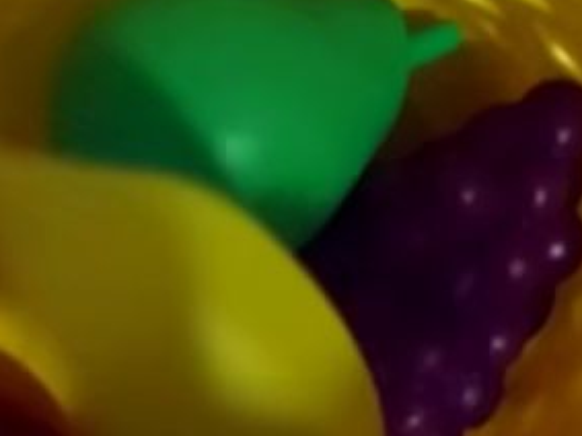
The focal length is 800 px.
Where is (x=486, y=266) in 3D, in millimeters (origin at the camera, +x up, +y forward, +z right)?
(-10, 165, 41)

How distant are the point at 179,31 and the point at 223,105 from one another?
1.7cm

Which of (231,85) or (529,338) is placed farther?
(529,338)

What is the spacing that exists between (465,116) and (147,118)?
0.079m

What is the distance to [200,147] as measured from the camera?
0.464 ft

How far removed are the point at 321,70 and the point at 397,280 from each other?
48mm

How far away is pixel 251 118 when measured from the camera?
14.2 centimetres

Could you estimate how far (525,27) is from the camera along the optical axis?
0.529 ft

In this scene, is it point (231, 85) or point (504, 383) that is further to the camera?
point (504, 383)

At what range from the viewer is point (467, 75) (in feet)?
0.590

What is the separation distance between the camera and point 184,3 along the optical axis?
0.145 meters

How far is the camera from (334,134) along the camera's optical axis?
0.494ft

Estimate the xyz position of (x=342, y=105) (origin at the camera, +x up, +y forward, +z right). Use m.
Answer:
(0.021, 0.151, 0.010)

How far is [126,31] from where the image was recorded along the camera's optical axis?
144 millimetres

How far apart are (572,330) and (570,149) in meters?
0.043

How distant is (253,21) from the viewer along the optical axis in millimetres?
146

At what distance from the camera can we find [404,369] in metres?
0.166

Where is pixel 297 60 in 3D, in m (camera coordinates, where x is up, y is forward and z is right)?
(0.029, 0.146, 0.001)

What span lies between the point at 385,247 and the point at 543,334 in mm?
49

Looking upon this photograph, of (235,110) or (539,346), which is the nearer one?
(235,110)
